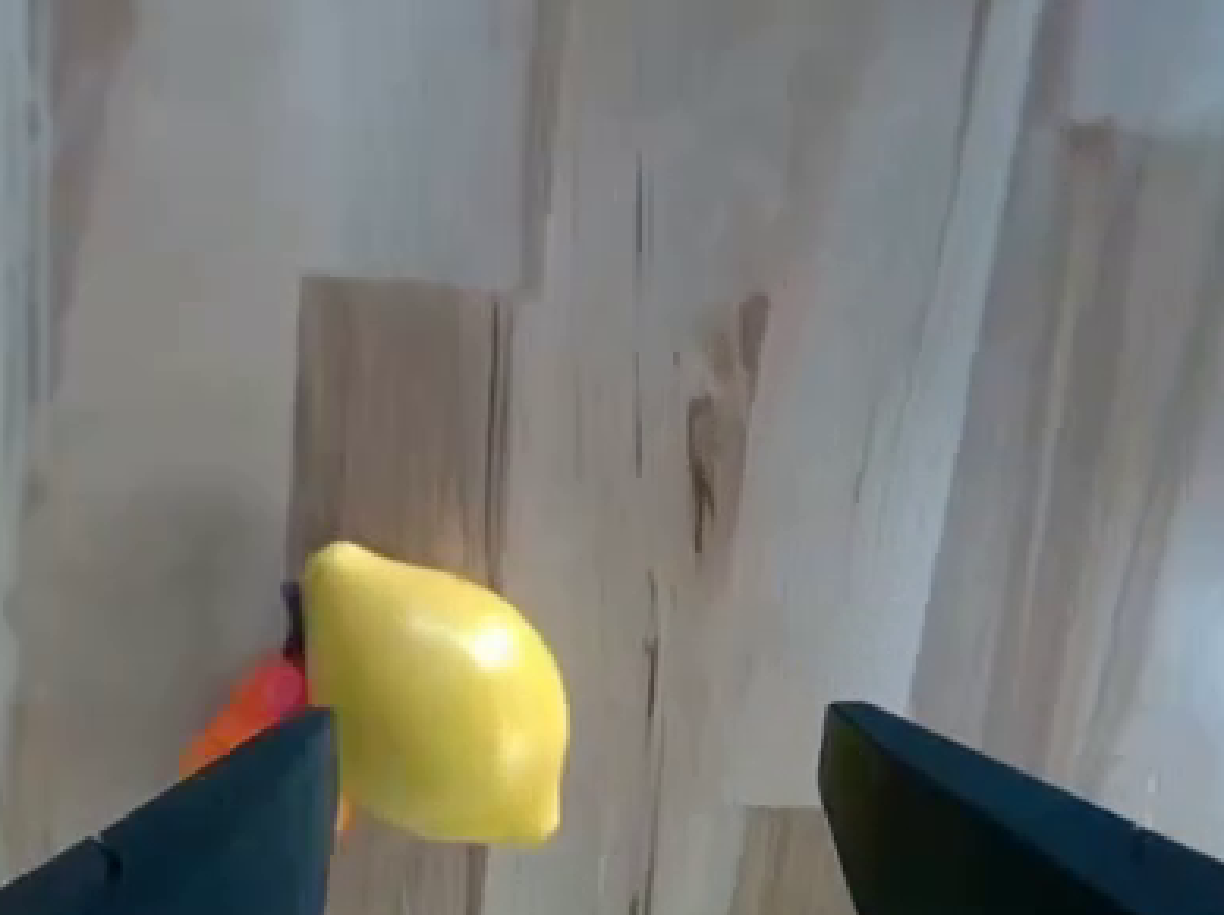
<question>Quick check: width of the yellow lemon?</question>
<answer>around 4.3 cm</answer>
<question>Give me the range from the camera to the yellow lemon.</question>
<answer>around 16.9 cm</answer>
